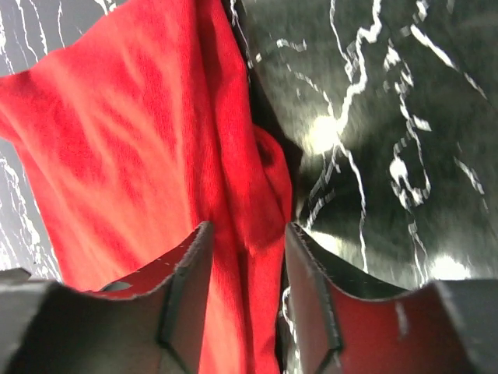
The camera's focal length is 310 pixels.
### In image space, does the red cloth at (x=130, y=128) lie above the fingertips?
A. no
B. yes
B.

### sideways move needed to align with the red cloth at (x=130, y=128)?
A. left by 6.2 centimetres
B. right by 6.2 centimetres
A.

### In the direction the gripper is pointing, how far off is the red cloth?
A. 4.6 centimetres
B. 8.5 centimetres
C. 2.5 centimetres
A.

